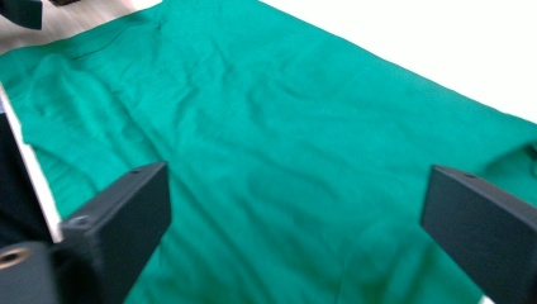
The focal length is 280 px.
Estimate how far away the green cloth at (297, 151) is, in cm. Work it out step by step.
Actual size ≈ 30.5 cm
Opposite edges: (35, 150), (529, 153)
Apparent size = √((529 − 35)² + (153 − 150)²) = 494 px
Depth = focal length × actual size ÷ apparent size = 280 × 30.5 ÷ 494 = 17.3 cm
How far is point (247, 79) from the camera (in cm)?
21.2
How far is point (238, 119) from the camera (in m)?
0.187
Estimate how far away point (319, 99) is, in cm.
19.5
